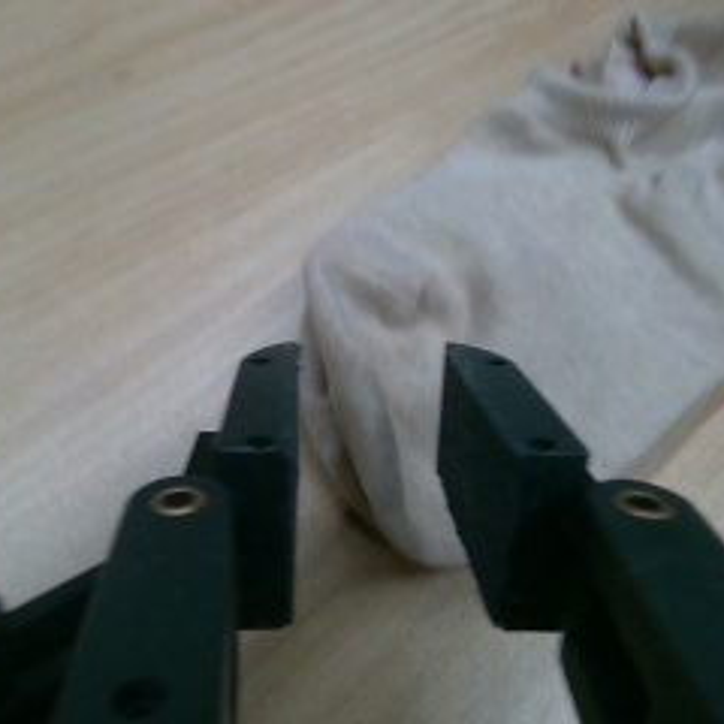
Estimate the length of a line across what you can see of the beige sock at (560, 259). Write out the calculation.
Actual size ~ 9.2 cm
Opposite edges: (465, 136), (680, 416)
Apparent size = sqrt((680 - 465)**2 + (416 - 136)**2) = 353 px
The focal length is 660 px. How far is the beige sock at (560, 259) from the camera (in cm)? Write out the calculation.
Depth = focal length * actual size / apparent size = 660 * 9.2 / 353 = 17.2 cm
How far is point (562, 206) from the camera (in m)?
0.17
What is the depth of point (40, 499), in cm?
12.6
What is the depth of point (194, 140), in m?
0.18
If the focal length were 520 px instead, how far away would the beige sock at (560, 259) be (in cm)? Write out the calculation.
Depth = focal length * actual size / apparent size = 520 * 9.2 / 353 = 13.6 cm
